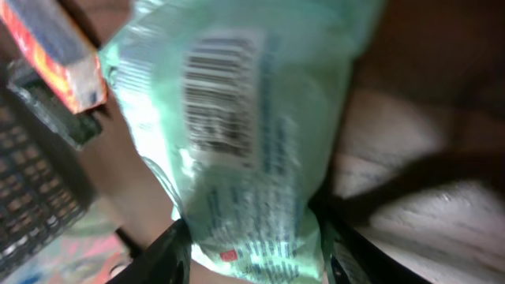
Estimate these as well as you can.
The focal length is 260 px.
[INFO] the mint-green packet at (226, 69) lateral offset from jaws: 0.5 cm to the left
